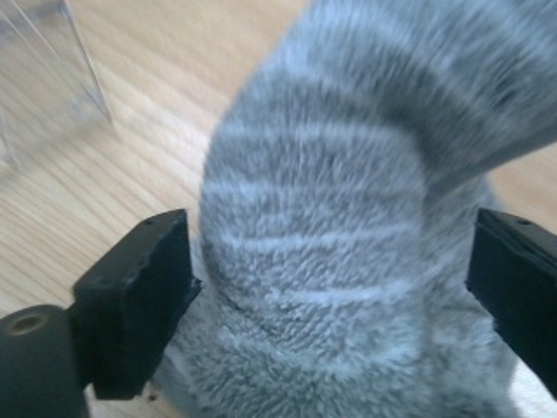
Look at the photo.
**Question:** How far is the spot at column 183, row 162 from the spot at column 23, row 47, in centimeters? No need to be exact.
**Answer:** 11 cm

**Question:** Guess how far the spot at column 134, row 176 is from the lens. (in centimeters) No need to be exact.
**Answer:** 16 cm

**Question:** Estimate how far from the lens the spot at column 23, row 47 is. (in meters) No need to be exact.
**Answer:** 0.20 m

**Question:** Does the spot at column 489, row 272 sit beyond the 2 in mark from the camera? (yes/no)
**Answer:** yes

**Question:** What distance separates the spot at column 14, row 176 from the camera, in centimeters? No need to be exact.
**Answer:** 17 cm

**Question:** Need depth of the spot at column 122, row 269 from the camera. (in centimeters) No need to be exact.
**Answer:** 7 cm

